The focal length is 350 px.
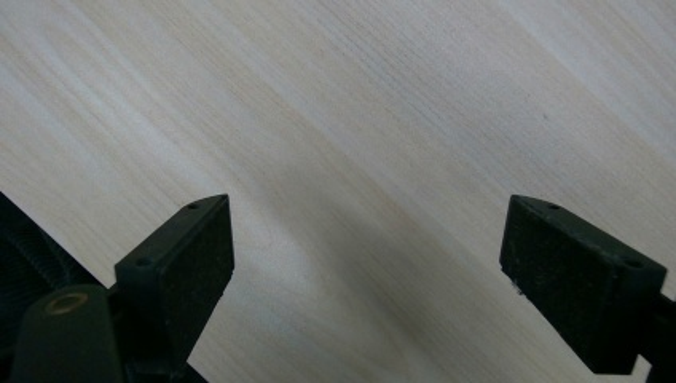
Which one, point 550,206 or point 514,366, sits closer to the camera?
point 550,206

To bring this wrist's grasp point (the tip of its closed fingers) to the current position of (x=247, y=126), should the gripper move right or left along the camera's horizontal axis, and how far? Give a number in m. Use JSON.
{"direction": "left", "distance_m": 0.044}

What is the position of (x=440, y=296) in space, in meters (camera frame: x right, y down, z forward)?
(0.041, 0.042, 0.138)

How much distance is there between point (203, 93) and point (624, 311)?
143mm

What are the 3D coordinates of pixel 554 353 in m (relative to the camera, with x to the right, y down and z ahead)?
(0.086, 0.065, 0.137)

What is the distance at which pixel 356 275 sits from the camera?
13.9cm

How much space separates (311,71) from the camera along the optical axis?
0.13 metres

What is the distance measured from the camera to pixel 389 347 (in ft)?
0.46

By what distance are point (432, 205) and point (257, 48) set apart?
0.09m

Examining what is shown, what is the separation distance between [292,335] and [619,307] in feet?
0.37

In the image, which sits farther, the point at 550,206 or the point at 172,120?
the point at 172,120

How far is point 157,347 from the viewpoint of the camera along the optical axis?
0.214 ft

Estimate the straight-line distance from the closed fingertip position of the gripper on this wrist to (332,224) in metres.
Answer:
0.03

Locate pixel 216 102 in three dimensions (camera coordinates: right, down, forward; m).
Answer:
(-0.048, -0.035, 0.137)

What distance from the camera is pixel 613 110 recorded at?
0.13 meters

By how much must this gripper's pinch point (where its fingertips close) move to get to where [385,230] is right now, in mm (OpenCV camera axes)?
(10, 9, 25)

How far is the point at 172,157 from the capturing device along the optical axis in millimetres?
139

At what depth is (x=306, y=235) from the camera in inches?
5.46

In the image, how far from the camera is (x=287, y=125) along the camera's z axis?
13.6 centimetres

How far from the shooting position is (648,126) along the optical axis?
12.9 centimetres

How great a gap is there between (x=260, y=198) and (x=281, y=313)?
0.156 ft

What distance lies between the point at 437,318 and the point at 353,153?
74mm

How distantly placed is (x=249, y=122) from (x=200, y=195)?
36mm

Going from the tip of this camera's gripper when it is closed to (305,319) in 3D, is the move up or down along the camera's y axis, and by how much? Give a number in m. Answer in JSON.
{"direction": "down", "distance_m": 0.046}
